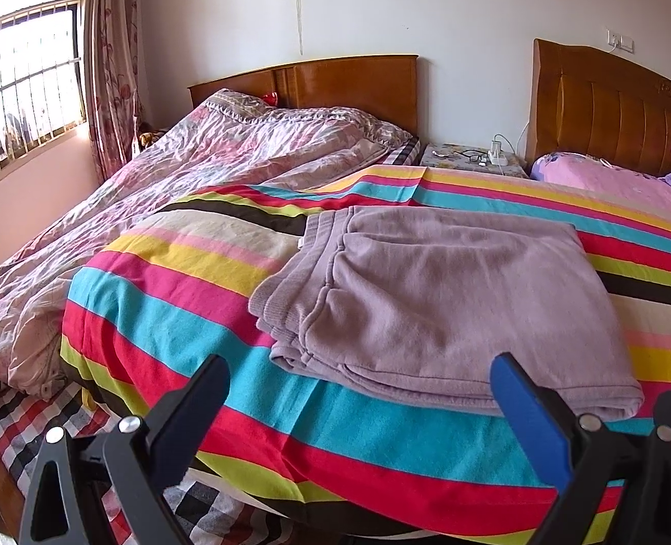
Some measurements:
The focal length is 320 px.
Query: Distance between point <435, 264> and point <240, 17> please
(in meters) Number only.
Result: 2.052
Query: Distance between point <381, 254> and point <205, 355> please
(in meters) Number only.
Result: 0.188
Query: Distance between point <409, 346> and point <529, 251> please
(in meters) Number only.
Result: 0.180
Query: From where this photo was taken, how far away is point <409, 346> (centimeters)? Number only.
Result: 21.5
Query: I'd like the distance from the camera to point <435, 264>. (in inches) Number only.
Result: 10.8
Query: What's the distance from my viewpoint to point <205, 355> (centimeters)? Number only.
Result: 27.1
